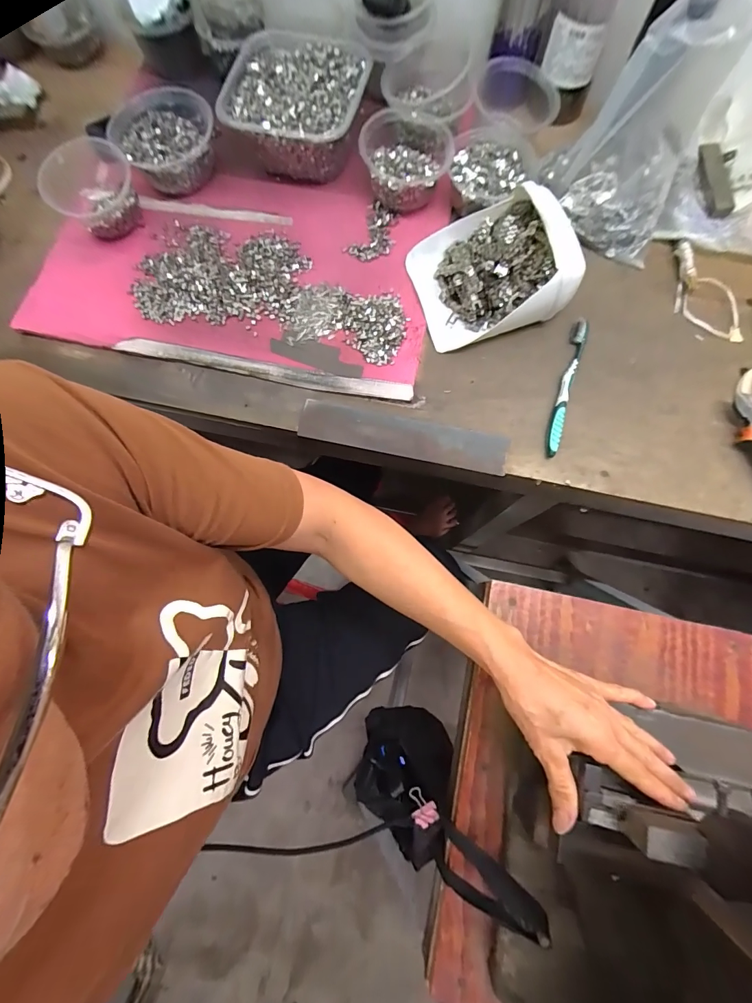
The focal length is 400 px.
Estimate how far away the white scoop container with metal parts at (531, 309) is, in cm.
47.3
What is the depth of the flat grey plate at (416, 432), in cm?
47.2
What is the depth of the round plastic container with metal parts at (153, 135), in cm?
53.6
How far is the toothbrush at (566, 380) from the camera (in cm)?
47.8
